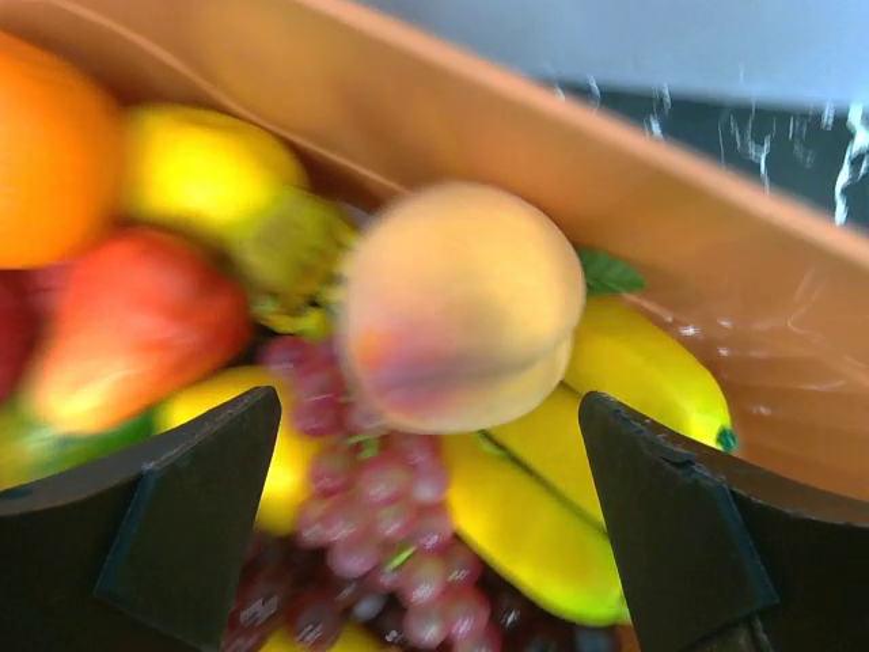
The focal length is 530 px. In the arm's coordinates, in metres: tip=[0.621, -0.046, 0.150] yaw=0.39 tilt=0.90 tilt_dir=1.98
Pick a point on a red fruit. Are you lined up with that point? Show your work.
Red fruit: pixel (136, 319)
Where the gripper would land if it went straight down: (429, 399)
Offset right in the image ≈ -0.099 m
Offset up in the image ≈ 0.024 m
Image right, in the arm's axes = (cos(yaw), sin(yaw)) = (cos(0.39), sin(0.39)) = (0.925, 0.380)
Image up, in the arm's axes = (-sin(yaw), cos(yaw)) = (-0.380, 0.925)
Move = offset right × image right + offset up × image up = -0.099 × (0.925, 0.380) + 0.024 × (-0.380, 0.925) = (-0.101, -0.015) m
Goal = tip + move = (0.621, -0.046) + (-0.101, -0.015) = (0.520, -0.061) m
Distance to move = √((-0.101)² + (-0.015)²) = 0.102 m
Lined up (within 0.02 m)? 0.102 ≥ 0.02, so no
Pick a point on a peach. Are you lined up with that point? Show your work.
Peach: pixel (455, 306)
Where the gripper would land if it went straight down: (429, 399)
Offset right in the image ≈ 0.006 m
Offset up in the image ≈ 0.026 m
Image right, in the arm's axes = (cos(yaw), sin(yaw)) = (cos(0.39), sin(0.39)) = (0.925, 0.380)
Image up, in the arm's axes = (-sin(yaw), cos(yaw)) = (-0.380, 0.925)
Move = offset right × image right + offset up × image up = 0.006 × (0.925, 0.380) + 0.026 × (-0.380, 0.925) = (-0.004, 0.026) m
Goal = tip + move = (0.621, -0.046) + (-0.004, 0.026) = (0.617, -0.020) m
Distance to move = √((-0.004)² + 0.026²) = 0.026 m
Lined up (within 0.02 m)? 0.026 ≥ 0.02, so no
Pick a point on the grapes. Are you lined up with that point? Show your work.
Grapes: pixel (367, 523)
Where the gripper would land if it went straight down: (429, 399)
Offset right in the image ≈ -0.024 m
Offset up in the image ≈ -0.047 m
Image right, in the arm's axes = (cos(yaw), sin(yaw)) = (cos(0.39), sin(0.39)) = (0.925, 0.380)
Image up, in the arm's axes = (-sin(yaw), cos(yaw)) = (-0.380, 0.925)
Move = offset right × image right + offset up × image up = -0.024 × (0.925, 0.380) + (-0.047) × (-0.380, 0.925) = (-0.004, -0.053) m
Goal = tip + move = (0.621, -0.046) + (-0.004, -0.053) = (0.617, -0.099) m
Distance to move = √((-0.004)² + (-0.053)²) = 0.053 m
Lined up (within 0.02 m)? 0.053 ≥ 0.02, so no
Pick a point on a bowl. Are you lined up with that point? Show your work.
Bowl: pixel (611, 204)
Where the gripper would land if it went straight down: (429, 399)
Offset right in the image ≈ 0.049 m
Offset up in the image ≈ 0.054 m
Image right, in the arm's axes = (cos(yaw), sin(yaw)) = (cos(0.39), sin(0.39)) = (0.925, 0.380)
Image up, in the arm's axes = (-sin(yaw), cos(yaw)) = (-0.380, 0.925)
Move = offset right × image right + offset up × image up = 0.049 × (0.925, 0.380) + 0.054 × (-0.380, 0.925) = (0.025, 0.069) m
Goal = tip + move = (0.621, -0.046) + (0.025, 0.069) = (0.646, 0.023) m
Distance to move = √(0.025² + 0.069²) = 0.073 m
Lined up (within 0.02 m)? 0.073 ≥ 0.02, so no
